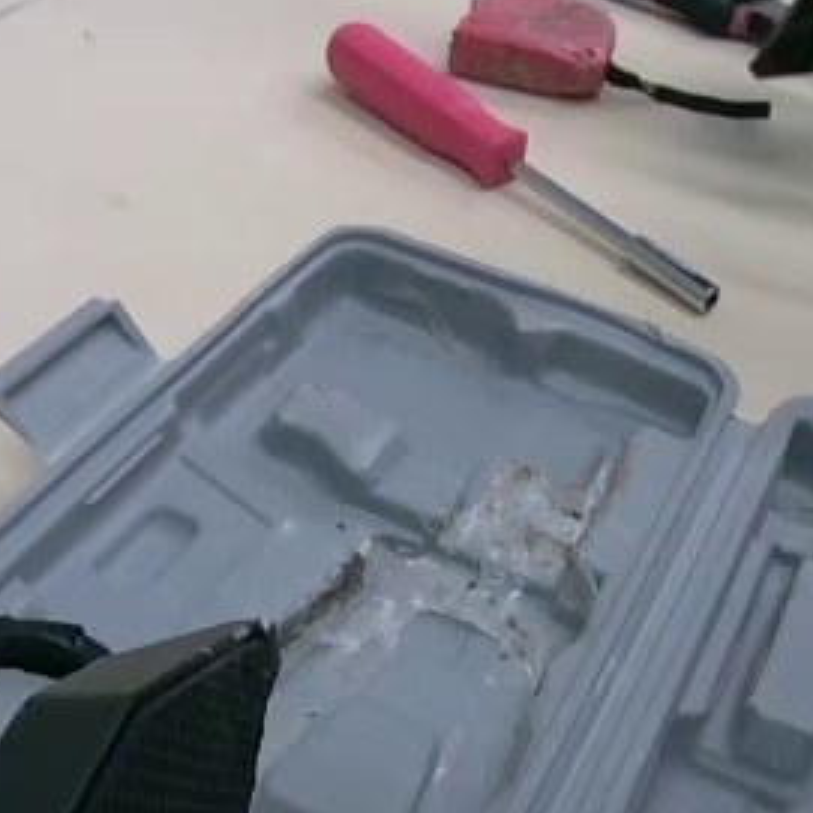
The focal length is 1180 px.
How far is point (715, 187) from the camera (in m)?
0.418
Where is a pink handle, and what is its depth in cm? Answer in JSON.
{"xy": [433, 109], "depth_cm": 40.1}
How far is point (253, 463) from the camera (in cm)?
27.0
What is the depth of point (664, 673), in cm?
23.4
